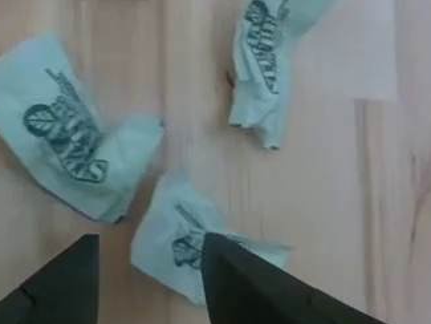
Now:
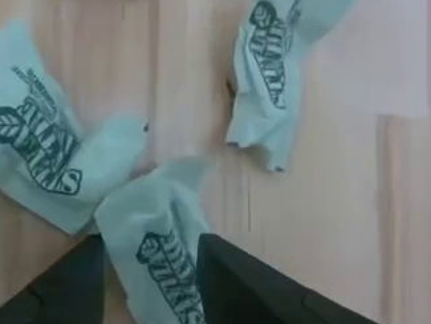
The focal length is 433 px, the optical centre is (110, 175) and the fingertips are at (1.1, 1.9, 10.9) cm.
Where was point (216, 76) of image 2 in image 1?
[218, 66]
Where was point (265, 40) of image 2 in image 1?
[259, 34]
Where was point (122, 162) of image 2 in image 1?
[142, 154]
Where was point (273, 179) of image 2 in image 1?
[269, 157]
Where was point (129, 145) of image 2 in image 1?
[148, 138]
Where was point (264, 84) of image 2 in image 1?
[260, 72]
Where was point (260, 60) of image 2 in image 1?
[256, 52]
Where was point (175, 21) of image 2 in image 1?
[180, 18]
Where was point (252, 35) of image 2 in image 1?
[248, 30]
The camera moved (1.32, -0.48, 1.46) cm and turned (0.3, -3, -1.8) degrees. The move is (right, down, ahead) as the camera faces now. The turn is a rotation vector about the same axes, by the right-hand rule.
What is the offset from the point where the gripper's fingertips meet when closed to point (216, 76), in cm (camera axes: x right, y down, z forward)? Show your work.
Match in image 1: (218, 66)
Lens distortion: small
With the camera's turn undone = (218, 66) rotated by (-0.3, 3, 1.8) degrees = (246, 71)
Disparity in x = 246 - 216 = 30 px
Pixels from centre = 246 - 110 = 136 px
Depth = (focal length * move right - pixels from centre * move ahead) / disparity = (433 * 1.32 - 136 * 1.46) / 30 = (571.56 - 198.56) / 30 = 373 / 30 = 12.4 cm
Right of the camera = (x - centre x) * depth / focal length = (216 - 110) * 12.4 / 433 = 3.0 cm
Down from the camera = (y - centre y) * depth / focal length = (76 - 175) * 12.4 / 433 = -2.8 cm
From the fingertips = (right, down, depth) - fingertips = (3.0, -2.8, 12.4) - (1.1, 1.9, 10.9) = (1.9, -4.7, 1.5) cm
Is that point where the fingertips would close? no
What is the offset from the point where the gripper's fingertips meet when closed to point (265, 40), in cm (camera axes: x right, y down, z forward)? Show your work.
Match in image 1: (259, 34)
Lens distortion: small
With the camera's turn undone = (259, 34) rotated by (-0.3, 3, 1.8) degrees = (289, 39)
Disparity in x = 289 - 265 = 24 px
Pixels from centre = 289 - 110 = 179 px
Depth = (focal length * move right - pixels from centre * move ahead) / disparity = (433 * 1.32 - 179 * 1.46) / 24 = (571.56 - 261.34) / 24 = 310.22 / 24 = 12.9 cm
Right of the camera = (x - centre x) * depth / focal length = (265 - 110) * 12.9 / 433 = 4.6 cm
Down from the camera = (y - centre y) * depth / focal length = (40 - 175) * 12.9 / 433 = -4.0 cm
From the fingertips = (right, down, depth) - fingertips = (4.6, -4.0, 12.9) - (1.1, 1.9, 10.9) = (3.5, -5.9, 2.0) cm
Is that point where the fingertips would close? no
